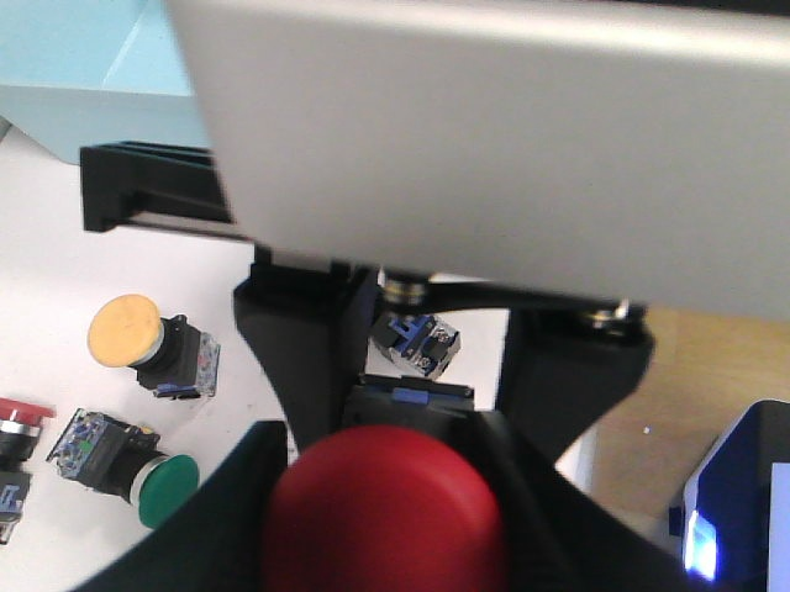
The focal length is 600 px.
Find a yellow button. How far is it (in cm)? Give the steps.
Pixel: (125, 329)
Edges: (89, 331), (158, 331)
Apparent span = 158 − 89 = 69 px
True span ≈ 3.6 cm
Distance from the camera = focal length × true span ÷ apparent span = 600 × 3.6 ÷ 69 = 31.3 cm
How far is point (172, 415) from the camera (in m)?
0.356
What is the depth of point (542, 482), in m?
0.080
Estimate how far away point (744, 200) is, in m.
0.062
